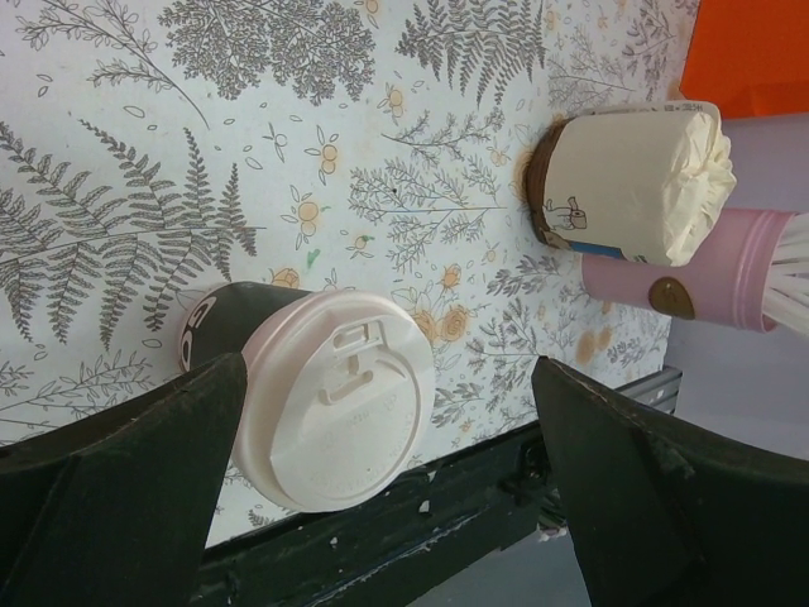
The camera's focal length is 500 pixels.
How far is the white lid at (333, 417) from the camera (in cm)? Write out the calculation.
Actual span ≈ 8.1 cm
Edge pixels: (325, 509), (345, 292)
Span in pixels = sqrt((345 - 325)^2 + (509 - 292)^2) = 218 px
Depth = focal length * actual span / span in pixels = 500 * 8.1 / 218 = 18.6 cm
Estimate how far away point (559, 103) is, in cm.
42.1
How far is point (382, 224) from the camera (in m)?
0.325
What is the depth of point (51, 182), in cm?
20.7
